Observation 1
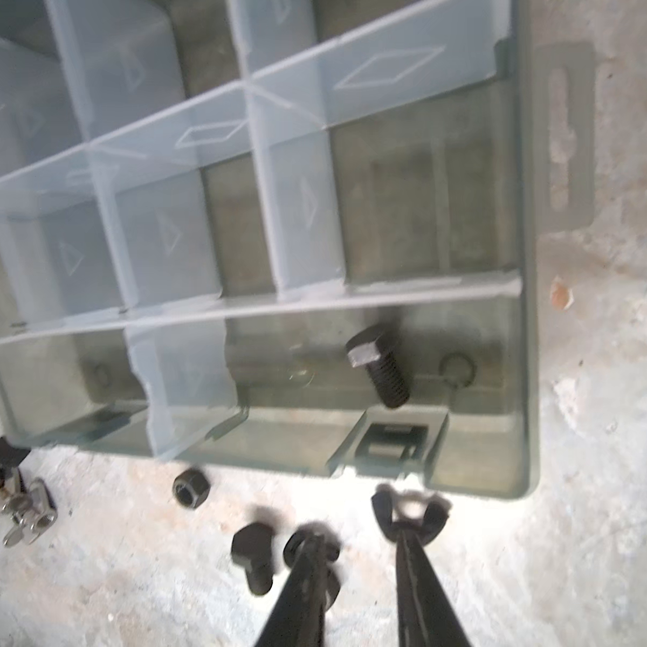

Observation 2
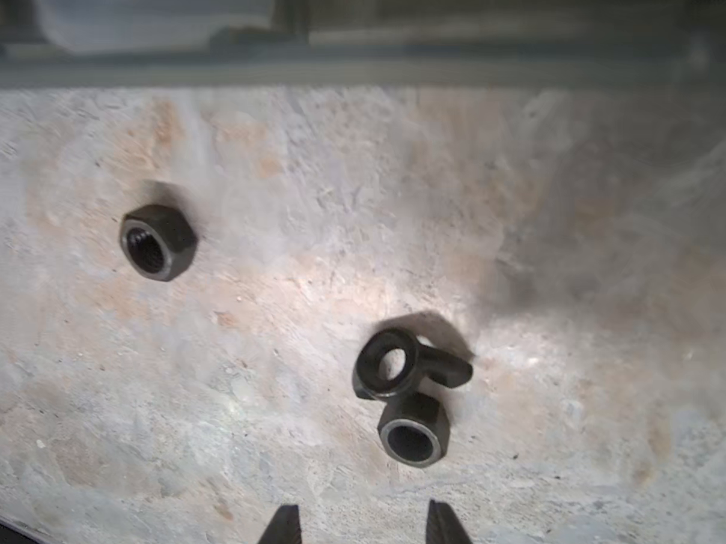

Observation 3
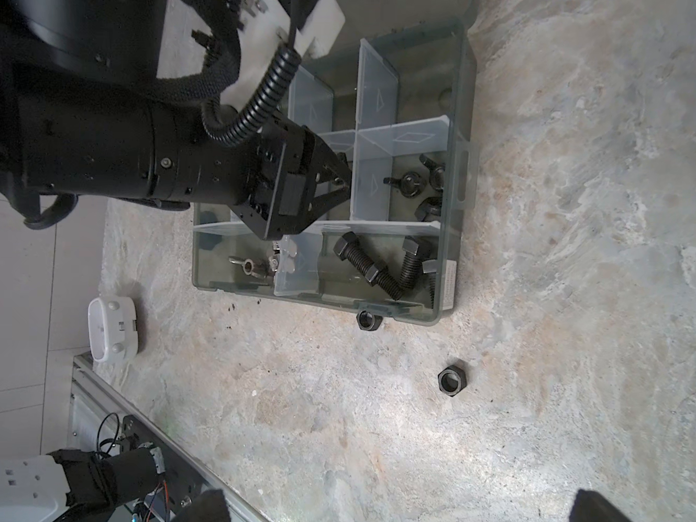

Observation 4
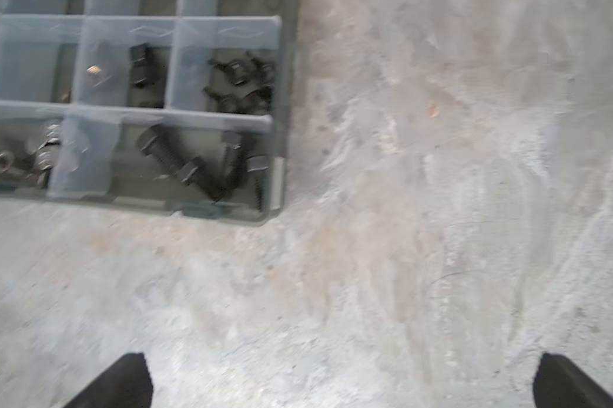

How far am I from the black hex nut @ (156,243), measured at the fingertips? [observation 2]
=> about 4.1 in
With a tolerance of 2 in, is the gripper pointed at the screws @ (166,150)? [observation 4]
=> no
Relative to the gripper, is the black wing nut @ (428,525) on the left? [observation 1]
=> no
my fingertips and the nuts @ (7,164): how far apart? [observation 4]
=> about 14.8 in
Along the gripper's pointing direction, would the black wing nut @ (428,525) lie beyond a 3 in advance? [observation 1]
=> no
